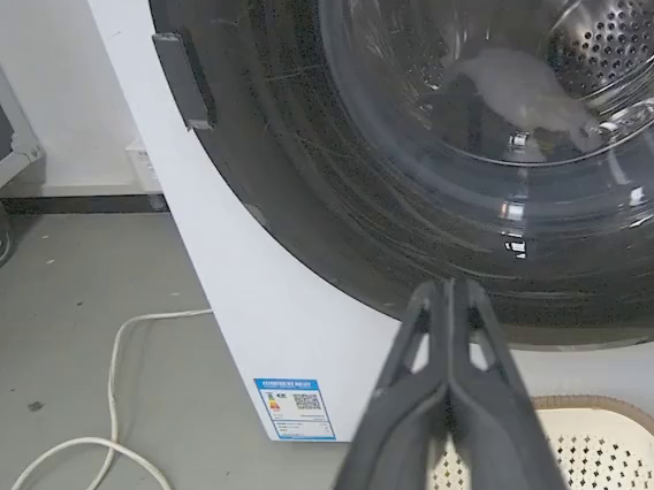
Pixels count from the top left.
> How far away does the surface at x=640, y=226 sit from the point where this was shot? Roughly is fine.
Roughly 37 cm from the viewpoint.
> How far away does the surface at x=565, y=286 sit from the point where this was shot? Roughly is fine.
Roughly 40 cm from the viewpoint.
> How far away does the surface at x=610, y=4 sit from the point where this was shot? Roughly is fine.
Roughly 35 cm from the viewpoint.
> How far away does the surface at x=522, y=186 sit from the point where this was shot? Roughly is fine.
Roughly 44 cm from the viewpoint.
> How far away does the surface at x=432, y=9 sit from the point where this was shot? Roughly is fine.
Roughly 38 cm from the viewpoint.
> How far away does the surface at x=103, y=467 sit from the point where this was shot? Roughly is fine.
Roughly 76 cm from the viewpoint.
